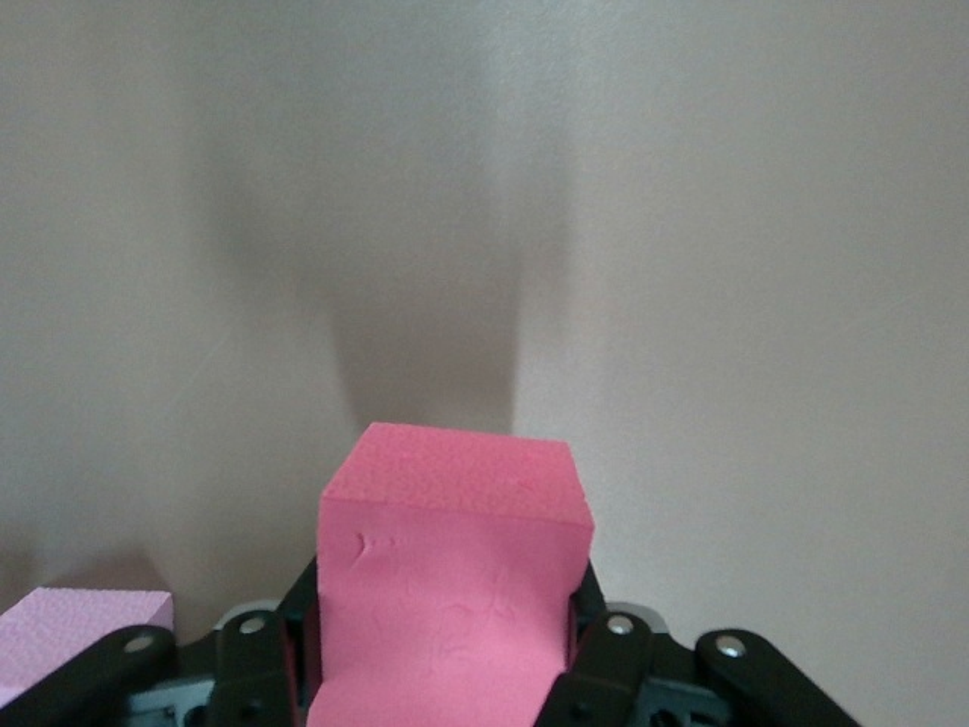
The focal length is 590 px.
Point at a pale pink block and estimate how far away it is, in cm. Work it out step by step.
Position in the image: (456, 533)
Edges: (318, 573), (575, 586)
Size in pixels = sqrt((575 - 318)^2 + (586 - 573)^2) = 257 px
True size: about 5.5 cm
Distance from the camera = focal length * true size / size in pixels = 590 * 5.5 / 257 = 12.6 cm
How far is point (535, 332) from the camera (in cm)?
24.2
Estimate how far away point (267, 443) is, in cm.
24.8
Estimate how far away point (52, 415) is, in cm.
24.3
